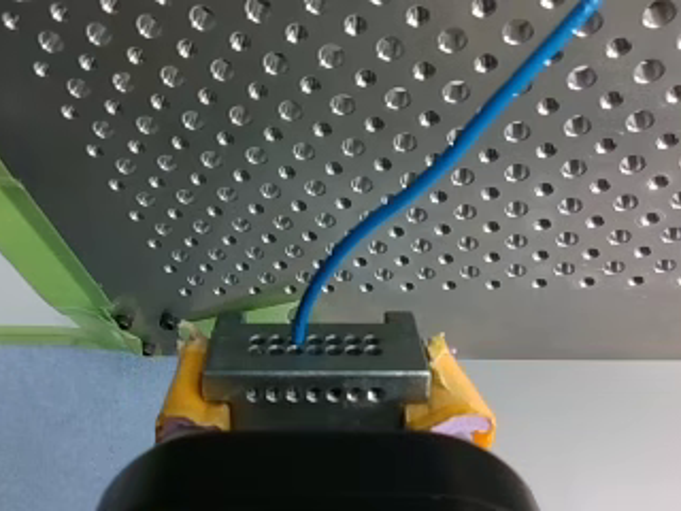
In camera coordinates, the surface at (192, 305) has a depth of 35.7 centimeters.
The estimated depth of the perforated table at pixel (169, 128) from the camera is 25.6 centimeters.
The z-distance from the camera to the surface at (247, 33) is 22.0 centimeters.
